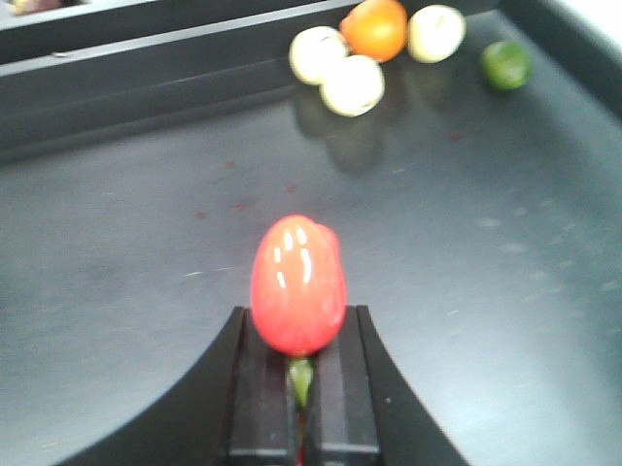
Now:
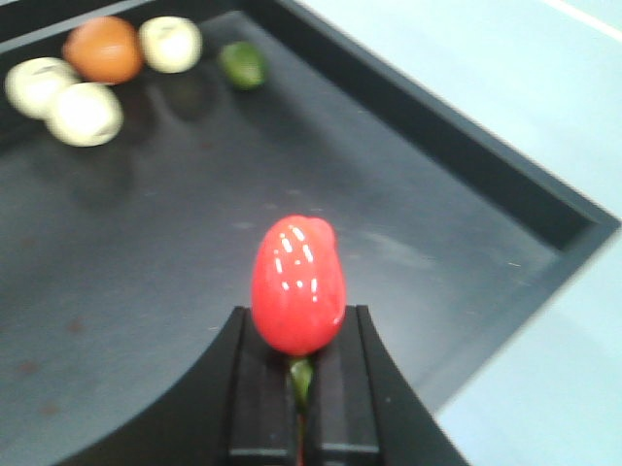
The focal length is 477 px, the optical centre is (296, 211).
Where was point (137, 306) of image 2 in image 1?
[381, 270]
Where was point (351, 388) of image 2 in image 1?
on the gripper
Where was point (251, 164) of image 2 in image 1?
[500, 165]
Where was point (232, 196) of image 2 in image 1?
[479, 192]
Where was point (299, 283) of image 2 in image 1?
moved
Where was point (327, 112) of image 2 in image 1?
[587, 129]
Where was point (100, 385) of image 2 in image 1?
hidden
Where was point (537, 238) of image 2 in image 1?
out of view
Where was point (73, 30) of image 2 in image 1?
[355, 6]
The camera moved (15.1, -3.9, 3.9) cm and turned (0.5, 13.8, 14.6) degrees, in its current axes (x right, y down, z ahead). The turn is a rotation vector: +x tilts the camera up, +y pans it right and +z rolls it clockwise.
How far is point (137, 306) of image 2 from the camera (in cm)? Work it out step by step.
Same point in image 1: (381, 270)
Lens distortion: small
Corrected for the turn = (381, 270) rotated by (-0.5, -13.8, -14.6) degrees = (279, 265)
Disparity in x = 279 - 137 = 142 px
Pixels from centre = 279 - 296 = -17 px
Depth = (focal length · move right - pixels from centre · move ahead) / disparity = (477 · 15.1 - (-17) · 3.9) / 142 = (7202.7 - (-66.3)) / 142 = 7269 / 142 = 51.2 cm
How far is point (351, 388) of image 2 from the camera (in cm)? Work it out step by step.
Same point in image 1: it moves with the camera, so can't triangulate
Depth ≈ 8.9 cm
